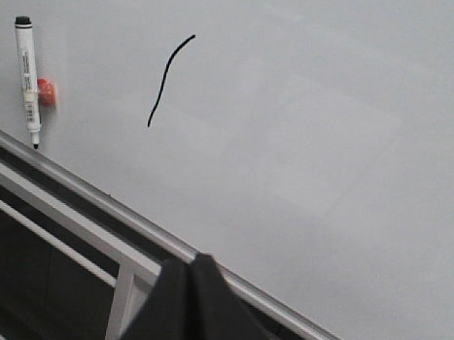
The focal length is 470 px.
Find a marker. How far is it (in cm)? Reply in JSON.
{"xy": [24, 37], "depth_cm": 44.2}
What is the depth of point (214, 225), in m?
0.428
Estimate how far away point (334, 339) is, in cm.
40.2
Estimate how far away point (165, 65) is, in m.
0.397
